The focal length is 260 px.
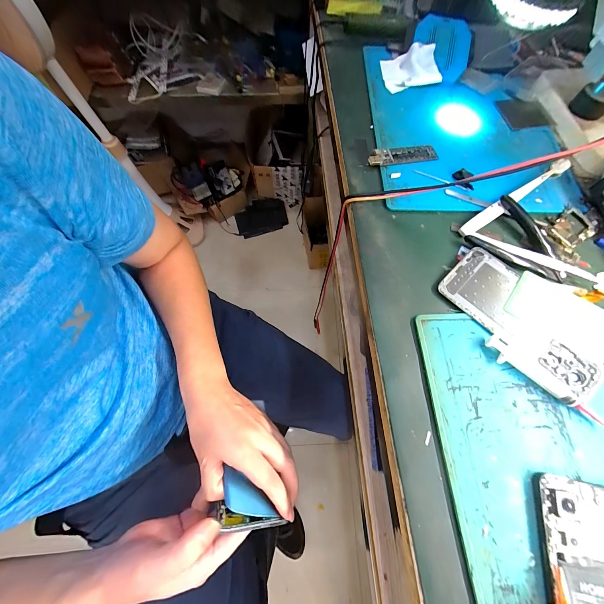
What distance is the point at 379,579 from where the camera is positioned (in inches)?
11.89

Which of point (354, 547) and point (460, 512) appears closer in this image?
point (460, 512)

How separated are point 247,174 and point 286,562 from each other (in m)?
1.438

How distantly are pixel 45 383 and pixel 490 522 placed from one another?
0.366m

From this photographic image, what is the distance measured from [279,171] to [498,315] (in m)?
1.073

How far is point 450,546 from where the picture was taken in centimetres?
19.4

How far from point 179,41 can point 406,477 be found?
127.1 cm

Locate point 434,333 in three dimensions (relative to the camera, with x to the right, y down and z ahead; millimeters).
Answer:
(129, 31, 253)

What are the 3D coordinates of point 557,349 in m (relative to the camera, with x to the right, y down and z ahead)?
(0.242, 0.045, 0.244)

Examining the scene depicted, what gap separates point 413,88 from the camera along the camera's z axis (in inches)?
15.50

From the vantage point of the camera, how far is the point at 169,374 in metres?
0.329

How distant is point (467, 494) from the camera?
20.3 centimetres

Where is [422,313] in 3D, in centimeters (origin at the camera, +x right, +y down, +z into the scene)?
(12.2, 1.2, 26.3)

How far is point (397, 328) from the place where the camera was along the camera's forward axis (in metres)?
0.255

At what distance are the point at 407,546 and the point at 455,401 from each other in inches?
4.62

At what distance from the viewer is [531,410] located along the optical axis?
22.8 cm

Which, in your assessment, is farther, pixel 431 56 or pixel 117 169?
pixel 431 56

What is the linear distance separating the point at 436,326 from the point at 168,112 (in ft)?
5.235

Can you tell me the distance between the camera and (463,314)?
261mm

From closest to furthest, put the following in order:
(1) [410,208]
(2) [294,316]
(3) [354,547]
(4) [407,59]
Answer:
(1) [410,208], (4) [407,59], (3) [354,547], (2) [294,316]

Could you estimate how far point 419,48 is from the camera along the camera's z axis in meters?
0.385

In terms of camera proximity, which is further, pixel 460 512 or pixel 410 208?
pixel 410 208

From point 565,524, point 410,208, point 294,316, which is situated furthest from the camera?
point 294,316
